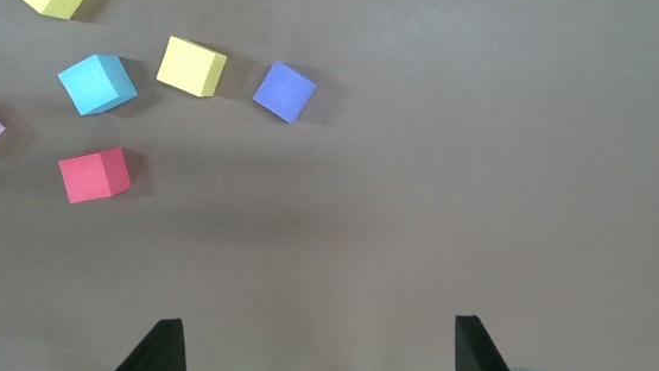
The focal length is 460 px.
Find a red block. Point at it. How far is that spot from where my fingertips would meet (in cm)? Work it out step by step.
Where the fingertips would meet: at (320, 325), depth ≈ 16.4 cm
Red block: at (94, 175), depth ≈ 61.8 cm
Ahead = object depth - fingertip depth = 61.8 - 16.4 = 45.4 cm
Right of the fingertips ≈ -33.6 cm
Down from the fingertips ≈ -3.6 cm
Straight-line distance = √(ahead² + right² + down²) = √(45.4² + (-33.6)² + (-3.6)²) = 56.6 cm
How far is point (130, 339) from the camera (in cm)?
72.5
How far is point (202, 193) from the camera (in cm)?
68.3
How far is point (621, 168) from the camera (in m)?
0.668
